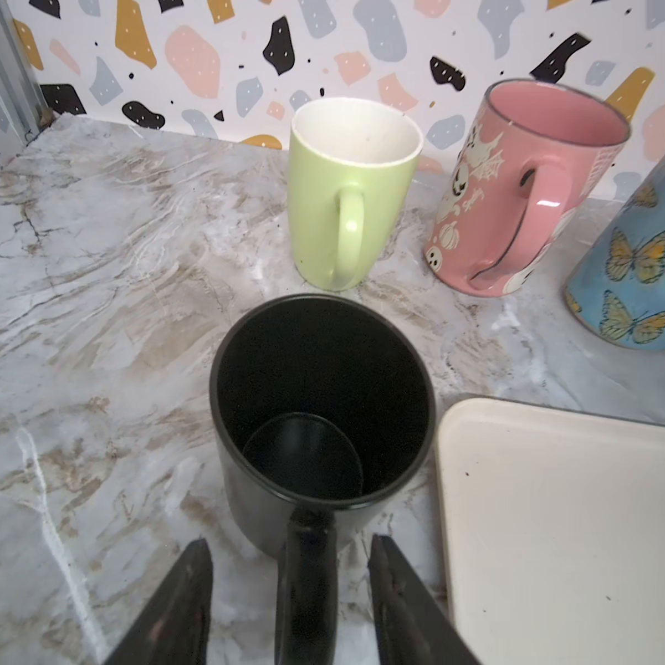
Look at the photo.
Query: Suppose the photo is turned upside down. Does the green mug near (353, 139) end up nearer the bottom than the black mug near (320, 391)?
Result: yes
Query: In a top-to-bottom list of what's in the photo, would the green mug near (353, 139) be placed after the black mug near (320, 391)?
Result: no
